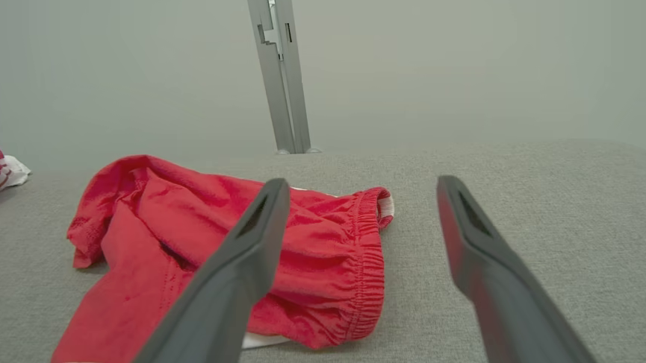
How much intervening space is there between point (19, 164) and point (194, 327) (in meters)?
0.64

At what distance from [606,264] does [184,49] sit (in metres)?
0.74

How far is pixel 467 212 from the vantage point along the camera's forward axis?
91 millimetres

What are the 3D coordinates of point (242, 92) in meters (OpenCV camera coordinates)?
(-0.164, -0.184, 0.763)

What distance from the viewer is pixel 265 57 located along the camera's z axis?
2.366ft

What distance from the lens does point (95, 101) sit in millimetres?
806

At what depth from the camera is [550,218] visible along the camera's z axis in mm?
316

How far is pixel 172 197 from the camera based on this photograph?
30.8 centimetres

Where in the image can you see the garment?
(207, 243)

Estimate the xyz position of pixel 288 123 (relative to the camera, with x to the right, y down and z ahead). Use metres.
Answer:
(-0.072, -0.125, 0.789)

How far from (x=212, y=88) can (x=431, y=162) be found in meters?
0.52

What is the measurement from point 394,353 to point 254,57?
2.075 feet

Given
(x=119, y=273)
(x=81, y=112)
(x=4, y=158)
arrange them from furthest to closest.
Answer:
(x=81, y=112), (x=4, y=158), (x=119, y=273)

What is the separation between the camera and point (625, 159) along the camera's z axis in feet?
1.32

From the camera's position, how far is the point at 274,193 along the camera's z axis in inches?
4.06

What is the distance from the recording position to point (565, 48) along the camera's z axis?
25.53 inches

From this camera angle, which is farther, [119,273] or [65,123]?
[65,123]

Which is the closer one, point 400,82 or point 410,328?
point 410,328
